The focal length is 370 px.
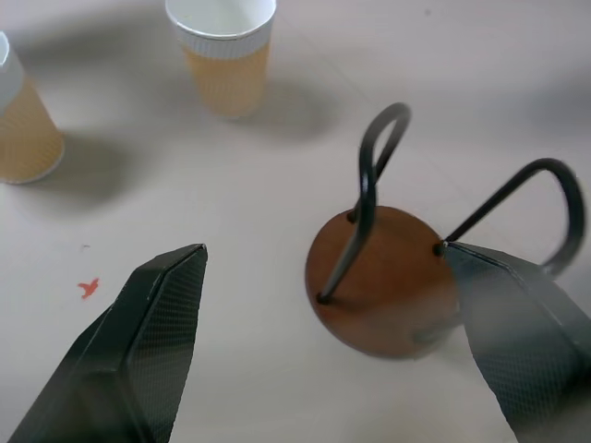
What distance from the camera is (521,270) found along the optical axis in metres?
0.07

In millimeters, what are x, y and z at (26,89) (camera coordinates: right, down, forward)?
(-161, -81, 219)

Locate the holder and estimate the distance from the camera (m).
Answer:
[382, 291], 0.244 m

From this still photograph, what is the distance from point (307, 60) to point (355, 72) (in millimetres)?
48

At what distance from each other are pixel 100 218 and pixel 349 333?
0.615 feet

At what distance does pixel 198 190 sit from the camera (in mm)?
271

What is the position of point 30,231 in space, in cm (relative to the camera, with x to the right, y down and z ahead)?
(-17.7, 0.6, 24.5)

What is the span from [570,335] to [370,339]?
17.9 cm

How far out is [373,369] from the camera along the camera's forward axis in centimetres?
22.5

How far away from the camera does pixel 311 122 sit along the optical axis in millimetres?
313

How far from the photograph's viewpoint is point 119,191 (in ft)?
0.87

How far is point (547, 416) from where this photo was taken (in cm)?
6.5

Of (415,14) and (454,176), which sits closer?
(454,176)

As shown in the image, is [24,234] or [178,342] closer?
[178,342]

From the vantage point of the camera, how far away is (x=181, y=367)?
8.1 centimetres

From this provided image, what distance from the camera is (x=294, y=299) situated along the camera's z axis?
24.1 centimetres

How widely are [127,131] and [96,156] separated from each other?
0.102ft

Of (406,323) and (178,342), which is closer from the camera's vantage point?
(178,342)
